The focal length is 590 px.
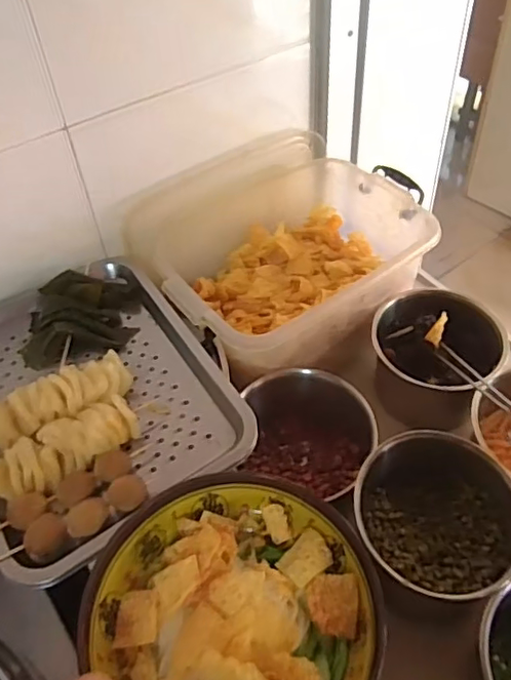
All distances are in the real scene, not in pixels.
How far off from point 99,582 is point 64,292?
382mm

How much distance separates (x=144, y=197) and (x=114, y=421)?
326 mm

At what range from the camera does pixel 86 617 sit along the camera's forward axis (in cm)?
44.2

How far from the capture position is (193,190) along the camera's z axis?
2.742 ft

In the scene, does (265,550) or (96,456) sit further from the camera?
(96,456)

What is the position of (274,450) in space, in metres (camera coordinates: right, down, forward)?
(0.026, 0.143, 0.797)

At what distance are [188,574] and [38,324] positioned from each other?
396 mm

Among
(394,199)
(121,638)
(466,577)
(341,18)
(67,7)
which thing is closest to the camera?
(121,638)

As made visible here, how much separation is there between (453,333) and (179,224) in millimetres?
440

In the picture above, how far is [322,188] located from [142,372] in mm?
466

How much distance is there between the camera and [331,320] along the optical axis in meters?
0.756

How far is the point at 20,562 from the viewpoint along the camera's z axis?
1.801 ft

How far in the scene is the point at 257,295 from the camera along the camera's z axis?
863 millimetres

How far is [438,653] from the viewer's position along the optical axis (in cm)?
65.8

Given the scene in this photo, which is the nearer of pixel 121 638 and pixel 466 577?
pixel 121 638

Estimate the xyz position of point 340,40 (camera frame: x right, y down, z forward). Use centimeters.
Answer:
(11.9, -42.4, 78.8)

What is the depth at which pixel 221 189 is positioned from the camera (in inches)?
34.02

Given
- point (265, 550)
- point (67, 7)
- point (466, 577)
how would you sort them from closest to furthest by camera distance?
point (265, 550) → point (67, 7) → point (466, 577)

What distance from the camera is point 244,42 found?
71.0 cm

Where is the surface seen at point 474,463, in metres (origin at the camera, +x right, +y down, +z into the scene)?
(0.257, 0.142, 0.695)

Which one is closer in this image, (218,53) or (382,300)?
(218,53)

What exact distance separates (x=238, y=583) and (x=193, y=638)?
46 millimetres

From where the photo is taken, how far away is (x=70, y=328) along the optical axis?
0.704m
